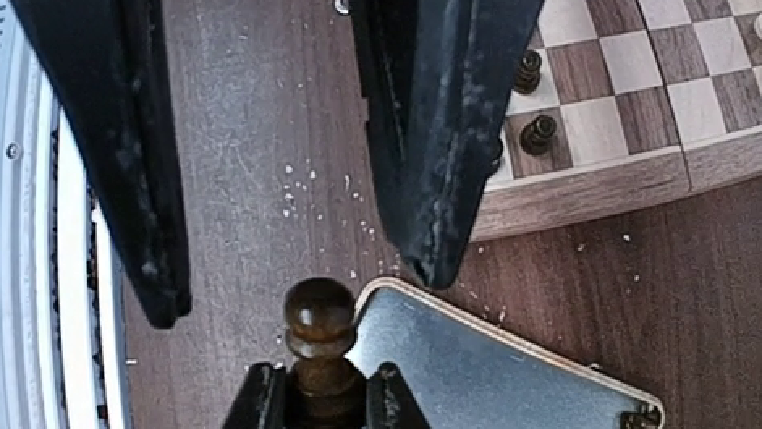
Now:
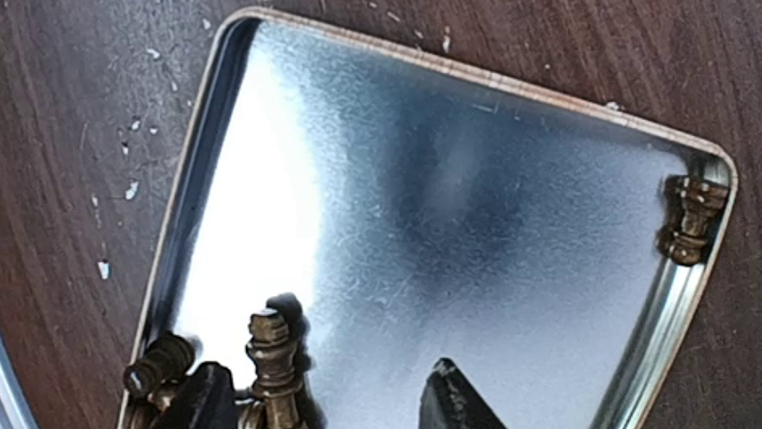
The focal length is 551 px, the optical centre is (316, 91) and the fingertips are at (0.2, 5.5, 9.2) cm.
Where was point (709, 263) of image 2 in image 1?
out of view
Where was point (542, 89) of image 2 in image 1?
[552, 354]
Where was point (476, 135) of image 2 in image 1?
[508, 373]
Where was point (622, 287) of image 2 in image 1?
out of view
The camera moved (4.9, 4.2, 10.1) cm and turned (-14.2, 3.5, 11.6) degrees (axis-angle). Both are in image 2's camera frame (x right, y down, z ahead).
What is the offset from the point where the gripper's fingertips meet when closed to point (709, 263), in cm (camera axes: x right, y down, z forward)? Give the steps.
Match in image 1: out of view, so can't triangulate
Estimated depth ≈ 13.3 cm
Right of the camera ≈ 12.0 cm
Down from the camera ≈ 5.2 cm
Offset = (right, down, depth) - fingertips = (12.0, 5.2, 13.3) - (0.2, 5.5, 9.2) = (11.8, -0.3, 4.1) cm
Would the fingertips close on that exact spot? no
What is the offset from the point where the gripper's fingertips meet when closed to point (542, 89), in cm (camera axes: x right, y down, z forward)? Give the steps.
Match in image 1: (552, 354)
Lens distortion: too large to triangulate
Estimated depth ≈ 14.7 cm
Right of the camera ≈ 6.4 cm
Down from the camera ≈ -0.1 cm
Offset = (right, down, depth) - fingertips = (6.4, -0.1, 14.7) - (0.2, 5.5, 9.2) = (6.2, -5.6, 5.5) cm
Would the fingertips close on that exact spot? no
